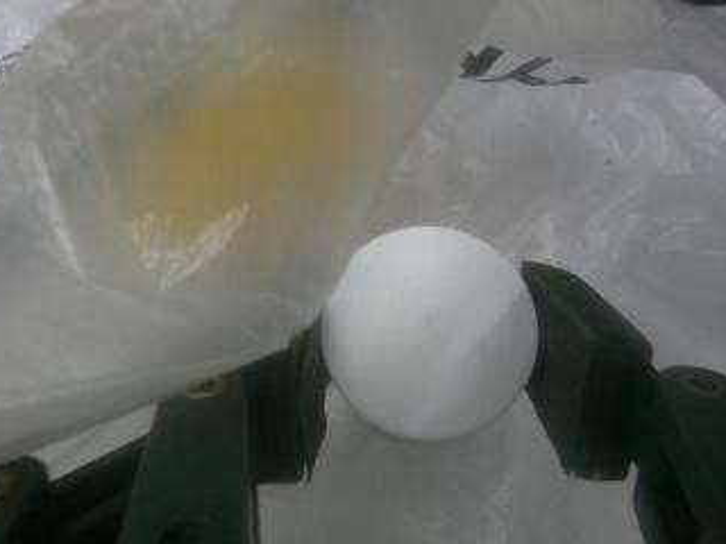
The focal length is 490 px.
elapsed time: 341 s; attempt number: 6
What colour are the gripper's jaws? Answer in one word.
Black
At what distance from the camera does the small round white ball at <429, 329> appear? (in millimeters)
About 76 mm.
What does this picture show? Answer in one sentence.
It shows a gripper with a round white object between its jaws, surrounded by crinkled translucent plastic.
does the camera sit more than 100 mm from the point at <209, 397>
No.
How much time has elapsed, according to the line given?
341 seconds
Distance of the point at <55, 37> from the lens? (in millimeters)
About 183 mm.
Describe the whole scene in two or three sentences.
A smooth white round object, like a ball or an egg, sits between the two dark jaws of a gripper. Translucent plastic covers the upper left, with a blurry yellow-orange patch showing through it. More crinkled, pale plastic with some dark markings lies in the background.
